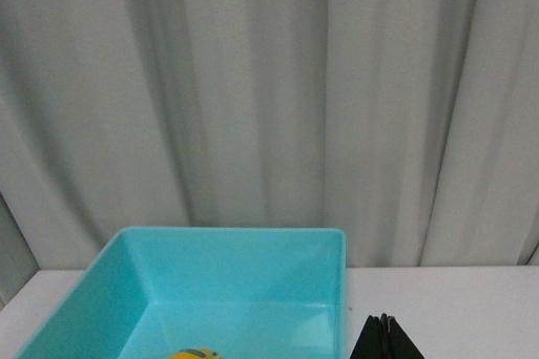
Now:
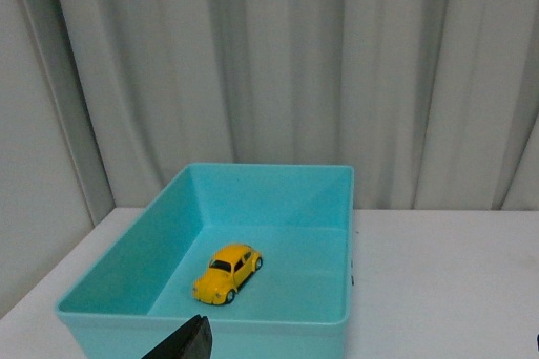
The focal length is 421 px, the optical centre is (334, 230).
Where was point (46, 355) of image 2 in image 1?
out of view
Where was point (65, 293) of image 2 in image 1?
out of view
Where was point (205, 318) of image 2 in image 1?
on the gripper
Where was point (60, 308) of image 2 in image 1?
out of view
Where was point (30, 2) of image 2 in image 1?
out of view
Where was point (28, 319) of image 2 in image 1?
out of view
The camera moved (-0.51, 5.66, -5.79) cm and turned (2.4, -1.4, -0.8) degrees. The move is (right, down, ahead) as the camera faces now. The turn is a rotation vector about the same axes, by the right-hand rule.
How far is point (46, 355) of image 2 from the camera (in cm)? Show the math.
In image 1: out of view, so can't triangulate
Estimated depth: about 42.7 cm
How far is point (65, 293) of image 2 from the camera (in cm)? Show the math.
In image 1: out of view, so can't triangulate
Estimated depth: about 34.6 cm
